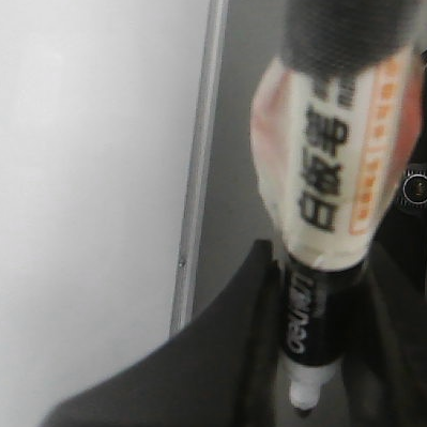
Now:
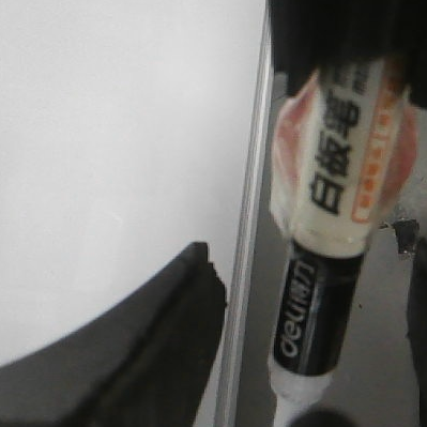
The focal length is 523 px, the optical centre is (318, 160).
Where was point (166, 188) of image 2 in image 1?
[118, 7]
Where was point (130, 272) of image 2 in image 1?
[84, 96]
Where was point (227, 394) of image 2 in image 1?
[192, 223]
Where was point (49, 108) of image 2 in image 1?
out of view
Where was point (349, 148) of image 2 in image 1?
moved
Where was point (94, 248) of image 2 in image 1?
[42, 67]
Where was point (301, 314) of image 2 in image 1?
on the gripper
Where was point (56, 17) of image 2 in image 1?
out of view
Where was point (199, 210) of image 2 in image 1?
[157, 36]
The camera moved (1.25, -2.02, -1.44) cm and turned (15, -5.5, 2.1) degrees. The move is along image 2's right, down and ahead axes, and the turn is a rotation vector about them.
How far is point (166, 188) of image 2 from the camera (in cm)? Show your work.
Match in image 1: (118, 7)
Lens distortion: small
Corrected for the turn = (118, 7) rotated by (-15, 5.5, -2.1) degrees = (178, 157)
Disparity in y = 157 − 188 = -31 px
Pixels from centre = 157 − 160 = -3 px
Depth = (focal length × move down − pixels from centre × move ahead) / disparity = (523 × (-2.02) − (-3) × (-1.44)) / (-31) = (-1056.46 − 4.32) / (-31) = -1060.78 / (-31) = 34.2 cm
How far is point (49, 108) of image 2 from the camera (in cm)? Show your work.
Match in image 1: out of view, so can't triangulate
Depth ≈ 29.3 cm
